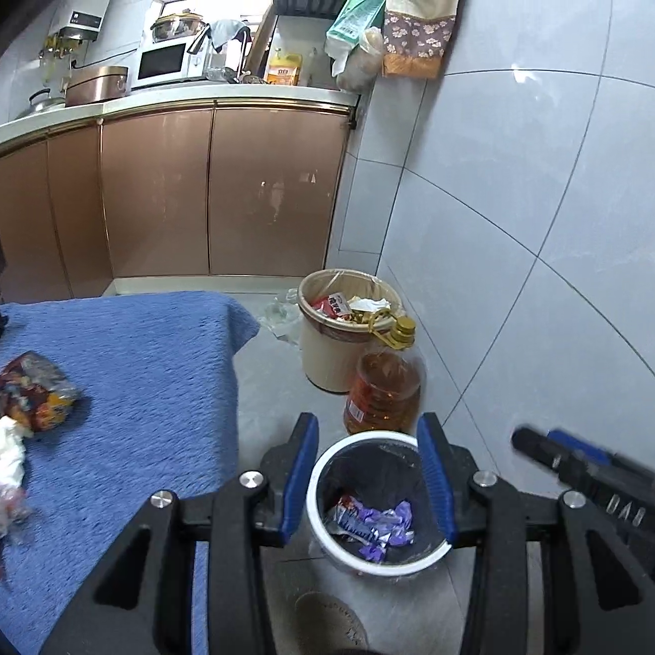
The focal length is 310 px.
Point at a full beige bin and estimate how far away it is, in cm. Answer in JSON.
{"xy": [347, 328], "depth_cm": 70.3}
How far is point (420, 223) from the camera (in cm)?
73.3
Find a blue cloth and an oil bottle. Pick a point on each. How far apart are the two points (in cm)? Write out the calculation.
Blue cloth: pixel (136, 378), depth ≈ 25.4 cm
Oil bottle: pixel (383, 393), depth ≈ 67.3 cm
Offset in the image plane ≈ 28.5 cm
Depth offset = 67.3 - 25.4 = 41.9 cm
Distance = √(offset in the image plane² + depth offset²) = √(28.5² + 41.9²) = 50.7 cm
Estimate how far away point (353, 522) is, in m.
0.52
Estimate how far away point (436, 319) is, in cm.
66.8
